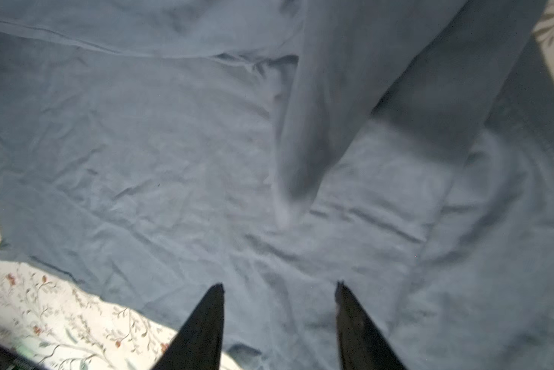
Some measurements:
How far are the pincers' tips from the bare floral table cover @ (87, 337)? 376 mm
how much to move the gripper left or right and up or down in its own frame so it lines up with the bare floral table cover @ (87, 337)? left 243 mm, down 254 mm
